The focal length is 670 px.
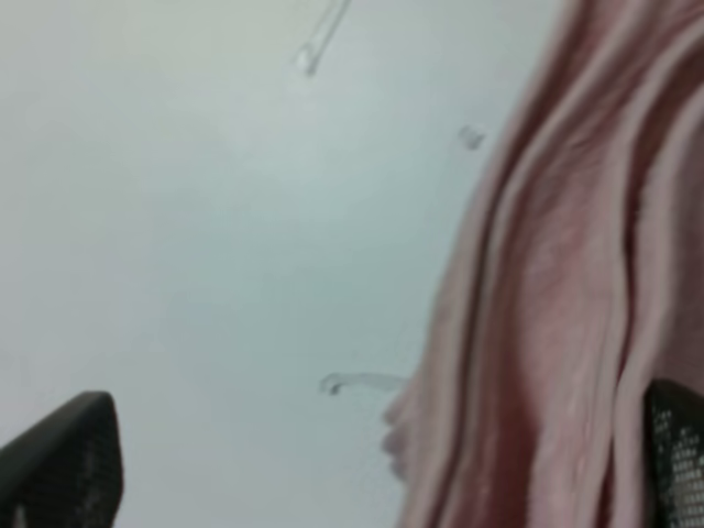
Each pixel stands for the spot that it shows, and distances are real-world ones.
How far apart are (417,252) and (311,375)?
0.167 feet

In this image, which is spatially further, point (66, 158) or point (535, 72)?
point (66, 158)

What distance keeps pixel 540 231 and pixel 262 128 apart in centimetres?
9.7

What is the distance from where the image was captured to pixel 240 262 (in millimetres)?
219

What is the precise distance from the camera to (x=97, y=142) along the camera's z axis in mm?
238

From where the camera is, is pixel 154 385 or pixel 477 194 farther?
pixel 154 385

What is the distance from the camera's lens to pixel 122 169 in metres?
0.235

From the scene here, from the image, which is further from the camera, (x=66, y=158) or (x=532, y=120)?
(x=66, y=158)

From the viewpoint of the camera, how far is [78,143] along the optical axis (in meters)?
0.240

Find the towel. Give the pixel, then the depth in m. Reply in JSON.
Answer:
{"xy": [550, 275], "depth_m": 0.172}

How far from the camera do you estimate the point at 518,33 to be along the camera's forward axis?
0.194 m

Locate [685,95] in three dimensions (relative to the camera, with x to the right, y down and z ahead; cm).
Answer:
(7.9, -4.1, 16.2)

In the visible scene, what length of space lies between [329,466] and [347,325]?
0.044 metres

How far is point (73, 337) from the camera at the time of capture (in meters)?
0.240

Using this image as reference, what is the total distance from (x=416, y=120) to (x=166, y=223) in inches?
3.62

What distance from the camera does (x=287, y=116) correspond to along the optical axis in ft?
0.708

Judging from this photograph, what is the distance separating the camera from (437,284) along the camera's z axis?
196mm

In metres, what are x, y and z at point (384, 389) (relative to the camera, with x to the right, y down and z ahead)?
(0.009, 0.037, 0.203)
